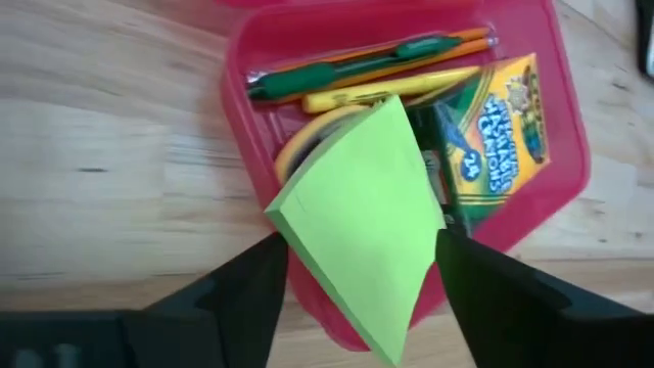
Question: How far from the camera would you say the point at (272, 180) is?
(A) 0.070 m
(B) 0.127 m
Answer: B

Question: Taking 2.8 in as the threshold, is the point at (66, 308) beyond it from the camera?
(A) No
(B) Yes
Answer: B

